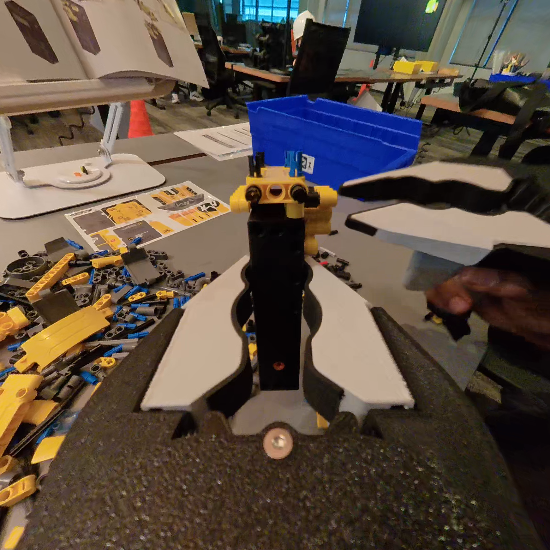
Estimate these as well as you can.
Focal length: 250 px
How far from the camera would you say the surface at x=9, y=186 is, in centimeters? 39.3cm
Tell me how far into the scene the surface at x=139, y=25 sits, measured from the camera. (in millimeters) 324mm
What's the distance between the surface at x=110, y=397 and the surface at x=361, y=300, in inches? 3.3in
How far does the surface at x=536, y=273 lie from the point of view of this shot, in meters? 0.115m
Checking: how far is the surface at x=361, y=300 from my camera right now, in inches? 3.8in
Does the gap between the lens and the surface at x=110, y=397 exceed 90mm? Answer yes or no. no
